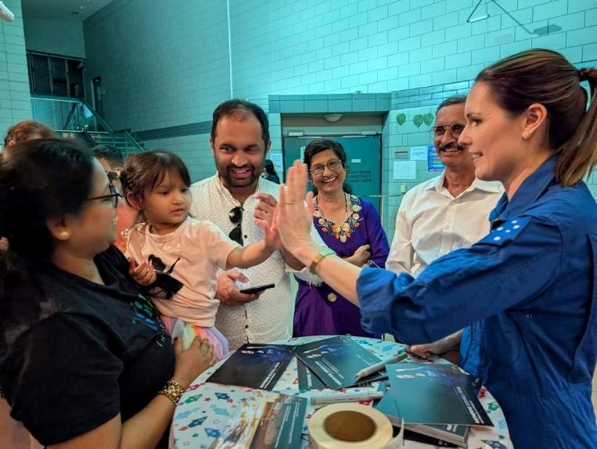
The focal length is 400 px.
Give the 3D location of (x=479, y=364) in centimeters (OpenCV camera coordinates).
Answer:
(54, 42, 119)

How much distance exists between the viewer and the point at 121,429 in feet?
3.16

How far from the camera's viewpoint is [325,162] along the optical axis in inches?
106

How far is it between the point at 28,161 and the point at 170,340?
0.65m

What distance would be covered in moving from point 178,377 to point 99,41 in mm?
12993

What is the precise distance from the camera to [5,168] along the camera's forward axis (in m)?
0.91

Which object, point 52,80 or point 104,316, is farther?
point 52,80

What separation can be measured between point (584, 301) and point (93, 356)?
1.18 metres

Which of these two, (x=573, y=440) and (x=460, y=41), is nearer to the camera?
(x=573, y=440)

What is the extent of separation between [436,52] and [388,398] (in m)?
5.12

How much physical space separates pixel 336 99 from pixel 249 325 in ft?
14.3

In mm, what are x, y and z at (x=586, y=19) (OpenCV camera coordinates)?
(2850, -2033, 3961)

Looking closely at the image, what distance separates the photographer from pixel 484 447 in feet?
2.90

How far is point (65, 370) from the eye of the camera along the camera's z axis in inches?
33.3

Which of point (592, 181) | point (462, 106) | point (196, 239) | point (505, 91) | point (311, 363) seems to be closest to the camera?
point (505, 91)

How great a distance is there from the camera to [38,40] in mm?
11727

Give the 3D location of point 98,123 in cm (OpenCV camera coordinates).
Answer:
(-549, -277, 1101)

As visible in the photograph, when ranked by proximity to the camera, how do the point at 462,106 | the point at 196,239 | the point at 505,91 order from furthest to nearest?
the point at 462,106 → the point at 196,239 → the point at 505,91

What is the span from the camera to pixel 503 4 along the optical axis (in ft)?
15.0

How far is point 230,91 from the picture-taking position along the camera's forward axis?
769 cm

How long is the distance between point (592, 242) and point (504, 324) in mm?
296

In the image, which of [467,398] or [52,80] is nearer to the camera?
[467,398]

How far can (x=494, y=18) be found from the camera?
15.2ft
